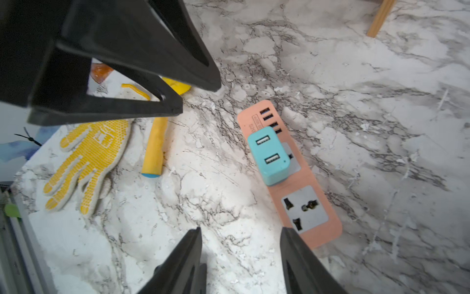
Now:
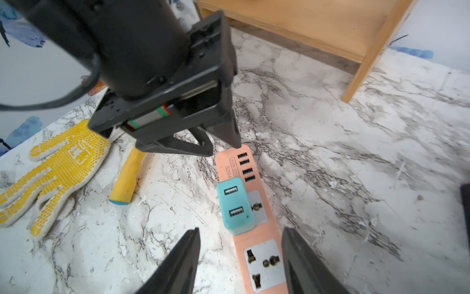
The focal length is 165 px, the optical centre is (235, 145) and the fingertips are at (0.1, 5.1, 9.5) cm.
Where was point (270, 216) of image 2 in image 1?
[302, 165]
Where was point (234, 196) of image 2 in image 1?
[267, 145]
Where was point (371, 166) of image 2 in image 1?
[407, 101]
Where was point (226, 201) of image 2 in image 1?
[260, 150]
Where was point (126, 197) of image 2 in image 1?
[157, 169]
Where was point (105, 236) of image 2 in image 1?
[145, 207]
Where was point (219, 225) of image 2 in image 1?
[250, 182]
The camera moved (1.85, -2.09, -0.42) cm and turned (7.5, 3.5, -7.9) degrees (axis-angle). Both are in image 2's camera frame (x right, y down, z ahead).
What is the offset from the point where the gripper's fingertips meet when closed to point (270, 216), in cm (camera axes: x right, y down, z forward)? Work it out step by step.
Match in image 1: (302, 165)
Lens distortion: small, but non-square pixels can throw off triangulation
Depth by eye ~ 17.8 cm
Right of the camera ~ 3.7 cm
Down from the camera ~ 7.1 cm
From the fingertips = (right, down, depth) - fingertips = (3.7, 7.1, 17.8) - (0.1, 5.1, 9.5) = (3.6, 2.0, 8.3) cm
Would closing now pinch that exact spot? no
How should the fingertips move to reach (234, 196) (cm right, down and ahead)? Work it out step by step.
Match in image 1: (267, 145)
Lens distortion: small, but non-square pixels can throw off triangulation
Depth by eye ~ 14.7 cm
Right of the camera ~ -0.2 cm
Down from the camera ~ 4.3 cm
From the fingertips = (right, down, depth) - fingertips = (-0.2, 4.3, 14.7) - (0.1, 5.1, 9.5) = (-0.3, -0.8, 5.2) cm
Would closing now pinch that exact spot? no
